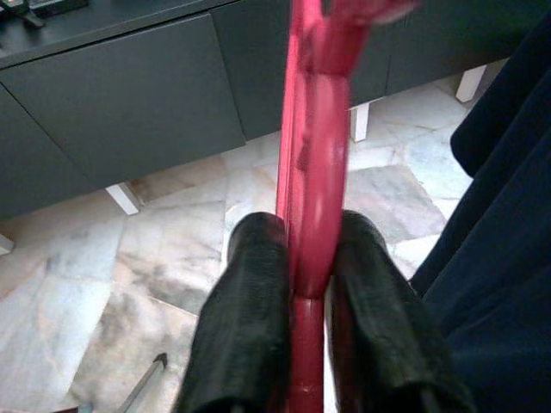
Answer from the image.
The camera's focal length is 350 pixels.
Which is closer to where the photo was taken from, pixel [13, 63] or pixel [248, 125]?
1) pixel [13, 63] 2) pixel [248, 125]
1
What is the depth value of pixel [442, 133]?
1) 107.9 centimeters 2) 163.6 centimeters
1
What depth does the camera see pixel [405, 238] at?
1) 40.8 centimeters 2) 88.9 centimeters
2
From the camera, how far is pixel [378, 120]?
1) 53.5 centimeters 2) 114.9 centimeters
2
What is the Euclidean distance between pixel [405, 238] and pixel [442, 133]?
1) 85.1 centimeters 2) 40.5 centimeters
2
Depth reading at pixel [56, 79]?
1) 27.3 centimeters 2) 40.3 centimeters 3) 59.7 centimeters
3
